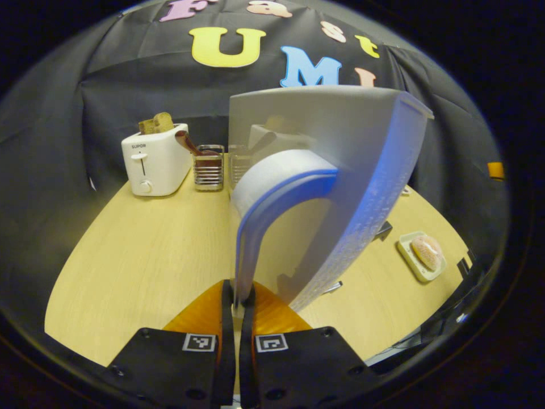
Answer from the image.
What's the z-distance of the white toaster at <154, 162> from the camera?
0.311 m

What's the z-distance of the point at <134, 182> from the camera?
0.316 m

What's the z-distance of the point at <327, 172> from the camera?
0.068 m

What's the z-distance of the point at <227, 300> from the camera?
0.098 m

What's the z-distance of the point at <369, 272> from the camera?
0.258 m

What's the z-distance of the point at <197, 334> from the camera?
0.055 m

